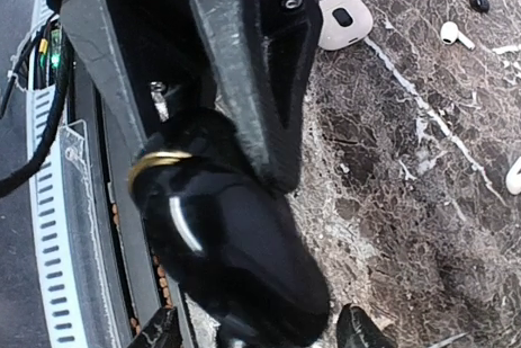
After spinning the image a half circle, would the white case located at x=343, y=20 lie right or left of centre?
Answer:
left
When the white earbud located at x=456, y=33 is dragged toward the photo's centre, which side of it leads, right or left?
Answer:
left
